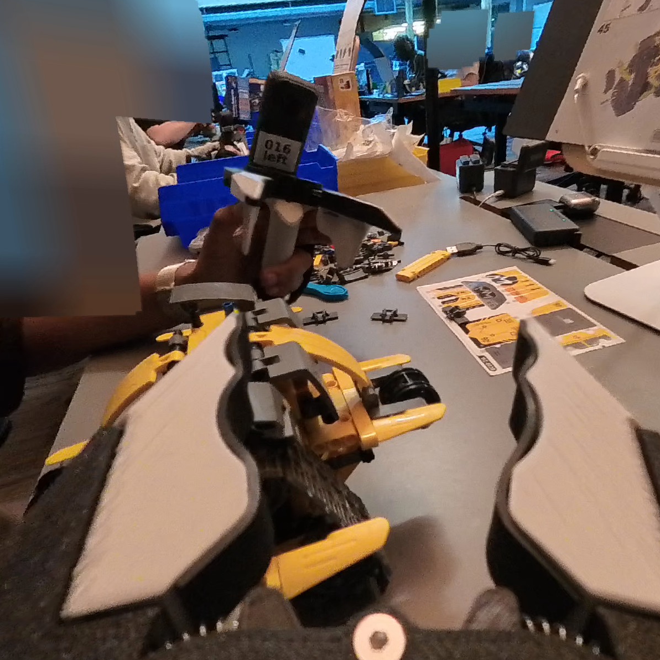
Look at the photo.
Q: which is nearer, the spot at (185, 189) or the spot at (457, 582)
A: The spot at (457, 582).
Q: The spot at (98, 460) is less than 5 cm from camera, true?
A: No.
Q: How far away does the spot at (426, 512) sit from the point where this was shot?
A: 24.9 cm.
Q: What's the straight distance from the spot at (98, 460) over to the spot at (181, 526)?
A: 2.5 cm.
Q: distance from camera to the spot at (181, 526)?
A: 7.1 cm.
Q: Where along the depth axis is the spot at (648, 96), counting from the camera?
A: 33.4 cm.
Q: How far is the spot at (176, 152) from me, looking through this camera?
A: 151.4 cm.
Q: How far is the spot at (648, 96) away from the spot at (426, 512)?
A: 36.1 cm.
